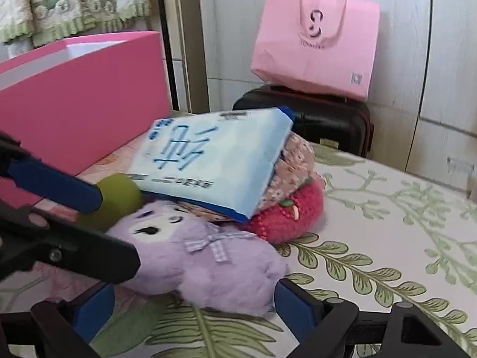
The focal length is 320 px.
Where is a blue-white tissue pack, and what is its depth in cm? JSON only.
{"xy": [215, 162], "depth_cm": 19.1}
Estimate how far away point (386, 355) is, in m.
0.056
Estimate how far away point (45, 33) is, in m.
0.837
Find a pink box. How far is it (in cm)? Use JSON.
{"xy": [73, 98], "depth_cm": 25.9}
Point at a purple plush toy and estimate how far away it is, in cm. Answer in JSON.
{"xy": [220, 268], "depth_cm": 15.4}
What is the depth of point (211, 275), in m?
0.153
